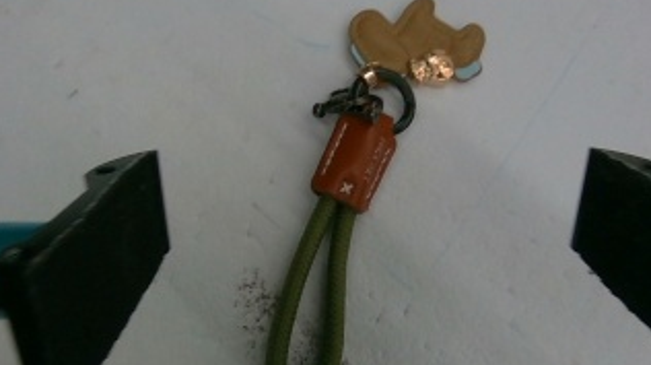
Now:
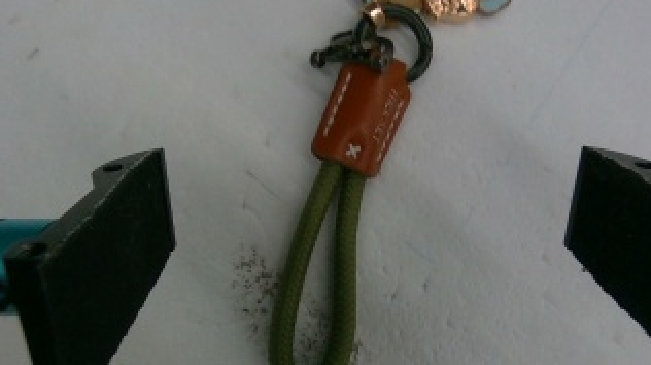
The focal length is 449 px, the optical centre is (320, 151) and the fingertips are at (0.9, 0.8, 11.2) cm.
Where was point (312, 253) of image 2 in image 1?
[307, 276]
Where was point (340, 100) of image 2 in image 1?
[337, 145]
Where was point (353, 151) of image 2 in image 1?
[346, 188]
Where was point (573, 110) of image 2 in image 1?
[534, 163]
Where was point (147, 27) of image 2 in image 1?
[173, 77]
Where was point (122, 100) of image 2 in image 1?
[147, 137]
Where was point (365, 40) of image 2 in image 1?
[359, 96]
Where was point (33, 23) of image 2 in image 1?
[75, 69]
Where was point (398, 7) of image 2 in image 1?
[388, 71]
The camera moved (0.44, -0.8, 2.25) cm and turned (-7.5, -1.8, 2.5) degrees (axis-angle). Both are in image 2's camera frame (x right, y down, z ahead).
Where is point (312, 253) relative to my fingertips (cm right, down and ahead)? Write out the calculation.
Match in image 1: (307, 276)
Lens distortion: small
Corrected for the turn = (307, 276) rotated by (7.5, 1.8, -2.5) degrees = (325, 215)
Parallax in y = 215 - 253 = -38 px
Pixels from centre = 215 - 151 = 64 px
Depth = (focal length · move down - pixels from centre · move ahead) / parallax = (449 · (-0.8) - 64 · 2.25) / (-38) = (-359.2 - 144) / (-38) = -503.2 / (-38) = 13.2 cm
Right of the camera = (x - centre x) · depth / focal length = (312 - 320) · 13.2 / 449 = -0.2 cm
Down from the camera = (y - centre y) · depth / focal length = (253 - 151) · 13.2 / 449 = 3.0 cm
From the fingertips = (right, down, depth) - fingertips = (-0.2, 3.0, 13.2) - (0.9, 0.8, 11.2) = (-1.1, 2.2, 2.0) cm
Between the fingers? no
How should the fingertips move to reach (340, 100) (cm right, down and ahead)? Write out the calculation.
Match in image 1: (337, 145)
Lens distortion: small
Corrected for the turn = (337, 145) rotated by (7.5, 1.8, -2.5) degrees = (350, 85)
Parallax in y = 85 - 100 = -15 px
Pixels from centre = 85 - 151 = -66 px
Depth = (focal length · move down - pixels from centre · move ahead) / parallax = (449 · (-0.8) - (-66) · 2.25) / (-15) = (-359.2 - (-148.5)) / (-15) = -210.7 / (-15) = 14.0 cm
Right of the camera = (x - centre x) · depth / focal length = (340 - 320) · 14.0 / 449 = 0.6 cm
Down from the camera = (y - centre y) · depth / focal length = (100 - 151) · 14.0 / 449 = -1.6 cm
From the fingertips = (right, down, depth) - fingertips = (0.6, -1.6, 14.0) - (0.9, 0.8, 11.2) = (-0.3, -2.4, 2.8) cm
Between the fingers? no
